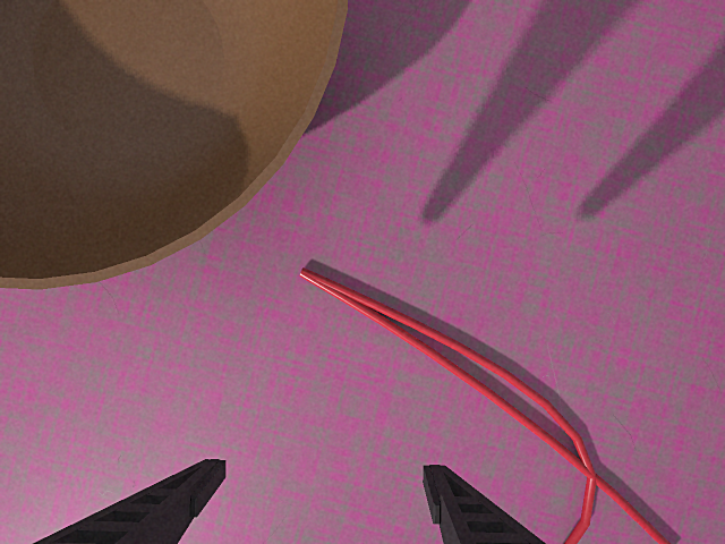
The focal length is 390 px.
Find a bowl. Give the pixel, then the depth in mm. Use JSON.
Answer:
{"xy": [145, 124], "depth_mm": 159}

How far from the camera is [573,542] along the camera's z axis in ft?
0.533

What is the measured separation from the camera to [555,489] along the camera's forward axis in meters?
0.166

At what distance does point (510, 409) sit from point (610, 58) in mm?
154

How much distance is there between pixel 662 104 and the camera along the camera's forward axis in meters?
0.166

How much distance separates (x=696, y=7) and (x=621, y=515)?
0.219 metres

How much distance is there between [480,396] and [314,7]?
159mm

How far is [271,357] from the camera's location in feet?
0.539

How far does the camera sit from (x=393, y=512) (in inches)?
6.50

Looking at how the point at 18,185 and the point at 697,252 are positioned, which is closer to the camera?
the point at 18,185

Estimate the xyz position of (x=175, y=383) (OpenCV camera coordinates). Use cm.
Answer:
(-7.9, 4.7, 16.4)

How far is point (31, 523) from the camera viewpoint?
0.163 meters

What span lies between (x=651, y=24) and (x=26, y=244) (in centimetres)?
25.5

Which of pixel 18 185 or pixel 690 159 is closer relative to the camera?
pixel 18 185

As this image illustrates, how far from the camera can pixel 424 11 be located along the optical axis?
6.48 inches

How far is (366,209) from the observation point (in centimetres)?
16.4

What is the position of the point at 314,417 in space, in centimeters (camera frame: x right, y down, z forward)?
(-2.0, 6.1, 16.4)
